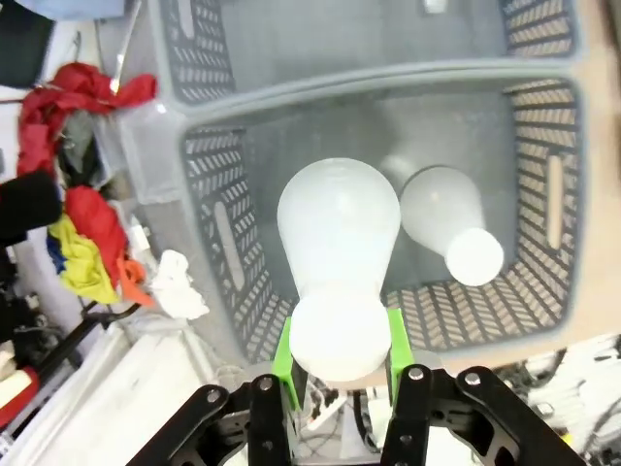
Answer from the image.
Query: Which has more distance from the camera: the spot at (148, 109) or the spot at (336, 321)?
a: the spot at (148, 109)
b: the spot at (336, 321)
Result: a
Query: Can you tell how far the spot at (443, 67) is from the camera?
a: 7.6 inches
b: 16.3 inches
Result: a
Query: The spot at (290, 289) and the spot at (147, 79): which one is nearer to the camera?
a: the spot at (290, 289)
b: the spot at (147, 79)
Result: a
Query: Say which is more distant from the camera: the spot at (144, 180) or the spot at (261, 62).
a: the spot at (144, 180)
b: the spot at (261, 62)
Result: a
